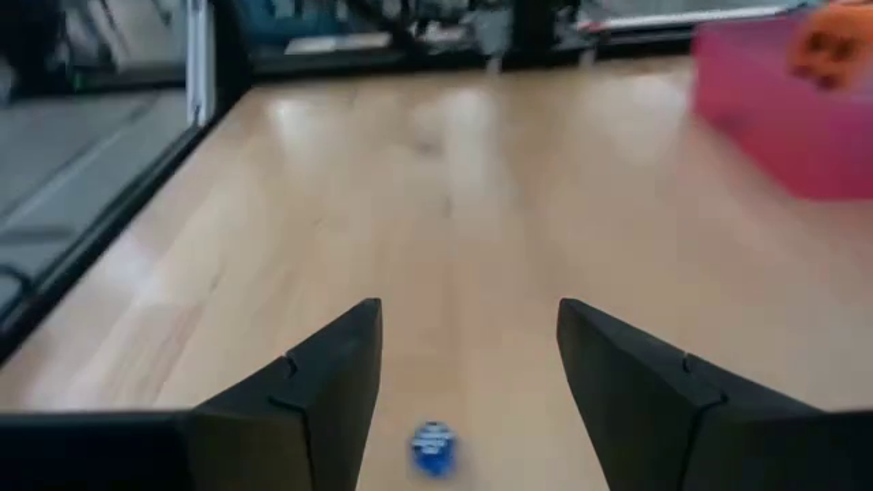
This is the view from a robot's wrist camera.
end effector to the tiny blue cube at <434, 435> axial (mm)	32
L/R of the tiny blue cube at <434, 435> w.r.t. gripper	left
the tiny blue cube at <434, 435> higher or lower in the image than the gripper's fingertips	lower
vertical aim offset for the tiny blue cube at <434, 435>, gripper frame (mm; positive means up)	-69
